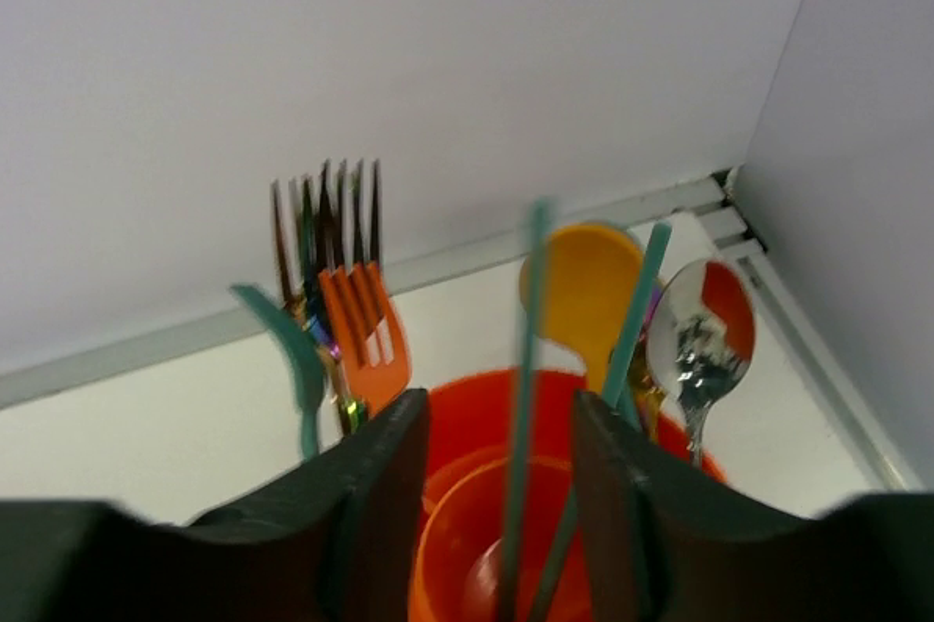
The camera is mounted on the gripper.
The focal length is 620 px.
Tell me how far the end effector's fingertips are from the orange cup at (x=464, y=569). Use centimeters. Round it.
About 8cm.
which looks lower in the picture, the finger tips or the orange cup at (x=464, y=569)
The orange cup at (x=464, y=569).
